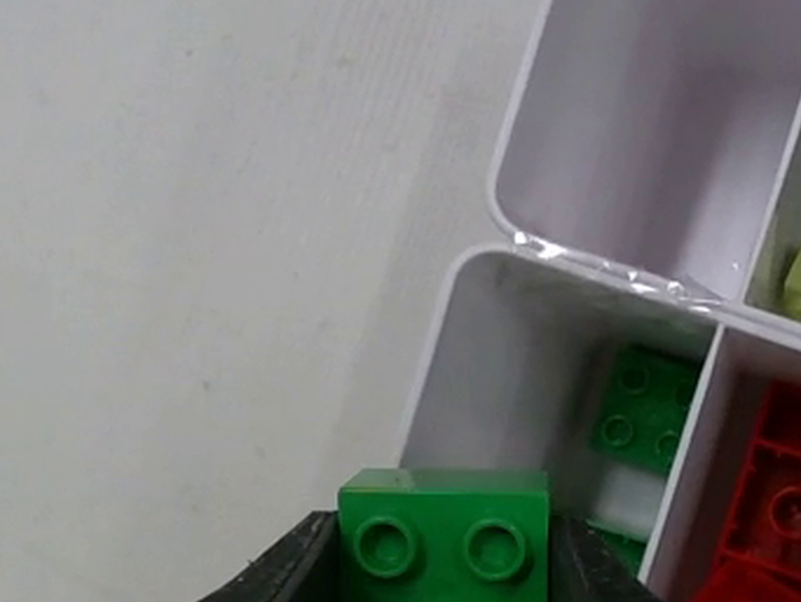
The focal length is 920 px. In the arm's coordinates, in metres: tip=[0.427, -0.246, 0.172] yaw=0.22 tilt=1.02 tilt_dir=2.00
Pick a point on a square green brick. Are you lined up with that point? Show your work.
Square green brick: at (443, 544)
Going straight down, the gripper lands at: (443, 534)
Offset right in the picture ≈ 0.005 m
Offset up in the picture ≈ -0.002 m
Picture right, in the arm's axes = (cos(yaw), sin(yaw)) = (cos(0.22), sin(0.22)) = (0.976, 0.218)
Picture up, in the arm's axes = (-sin(yaw), cos(yaw)) = (-0.218, 0.976)
Move = offset right × picture right + offset up × picture up = 0.005 × (0.976, 0.218) + (-0.002) × (-0.218, 0.976) = (0.005, -0.001) m
New position = tip + move = (0.427, -0.246) + (0.005, -0.001) = (0.432, -0.247) m
Distance to move = √(0.005² + (-0.001)²) = 0.005 m
Lined up (within 0.02 m)? 0.005 < 0.02, so yes
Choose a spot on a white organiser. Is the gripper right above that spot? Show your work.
White organiser: at (741, 10)
Going straight down, the gripper lands at: (443, 534)
Offset right in the picture ≈ 0.046 m
Offset up in the picture ≈ 0.138 m
Picture right, in the arm's axes = (cos(yaw), sin(yaw)) = (cos(0.22), sin(0.22)) = (0.976, 0.218)
Picture up, in the arm's axes = (-sin(yaw), cos(yaw)) = (-0.218, 0.976)
Move = offset right × picture right + offset up × picture up = 0.046 × (0.976, 0.218) + 0.138 × (-0.218, 0.976) = (0.015, 0.145) m
New position = tip + move = (0.427, -0.246) + (0.015, 0.145) = (0.442, -0.101) m
Distance to move = √(0.015² + 0.145²) = 0.146 m
Lined up (within 0.02 m)? 0.146 ≥ 0.02, so no
